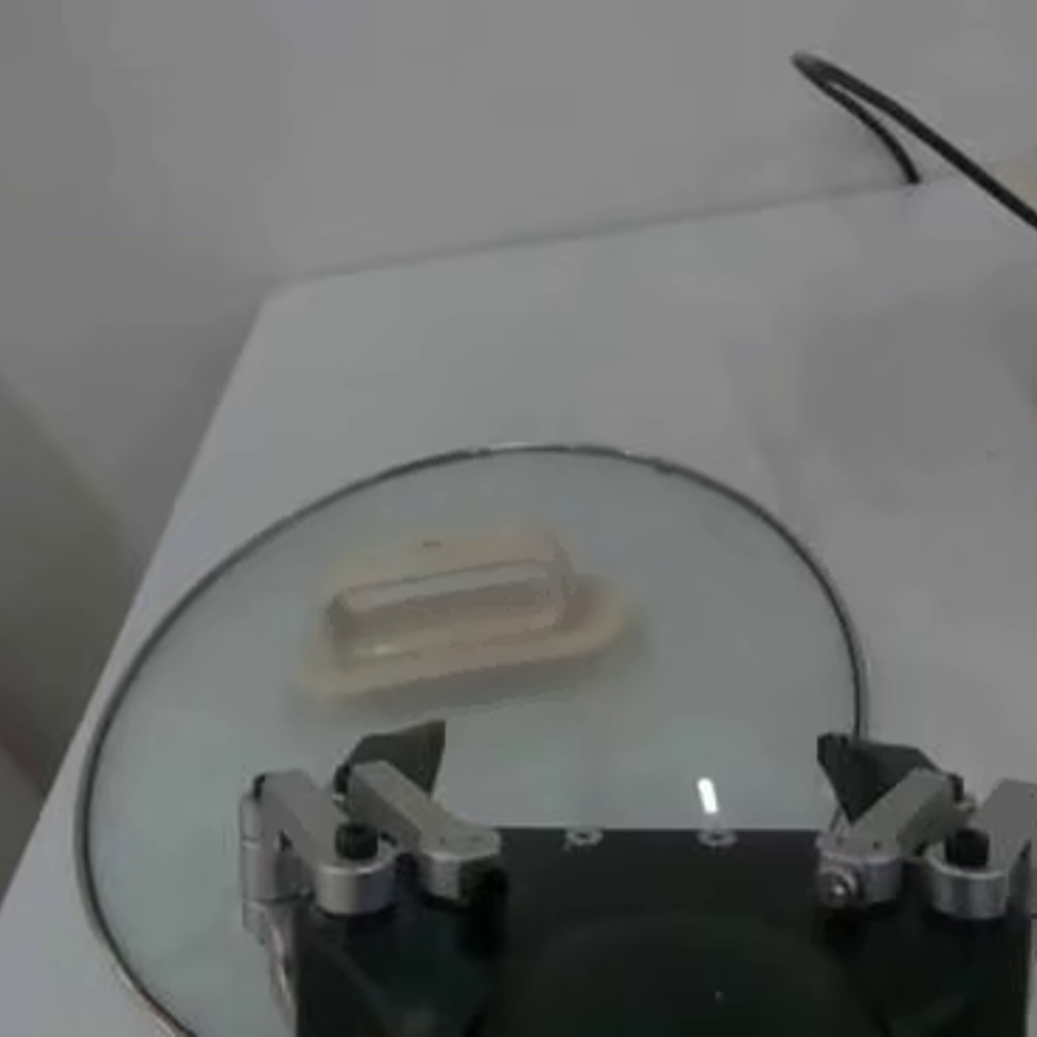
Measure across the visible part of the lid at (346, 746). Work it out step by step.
Actual size ≈ 26.9 cm
Opposite edges: (77, 848), (817, 568)
Apparent size = √((817 - 77)² + (848 - 568)²) = 791 px
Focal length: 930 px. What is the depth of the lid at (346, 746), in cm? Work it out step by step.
Distance = focal length × actual size / apparent size = 930 × 26.9 / 791 = 31.6 cm
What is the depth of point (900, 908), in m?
0.151
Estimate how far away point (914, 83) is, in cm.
58.0
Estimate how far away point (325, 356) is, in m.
0.535
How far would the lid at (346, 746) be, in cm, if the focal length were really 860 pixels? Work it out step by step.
Distance = focal length × actual size / apparent size = 860 × 26.9 / 791 = 29.2 cm
